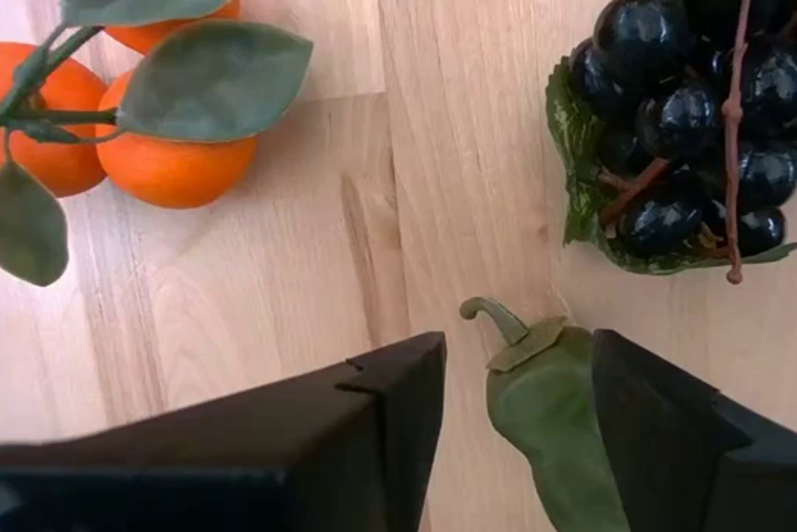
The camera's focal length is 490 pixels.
Q: The green pepper @ x=560, y=433 is on the left or the right of the end effector?
A: right
Q: Need the vertical delta between the gripper's pointing axis and the green pepper @ x=560, y=433 in end-effector coordinates. I need it in metres. Positive means down.
A: 0.03
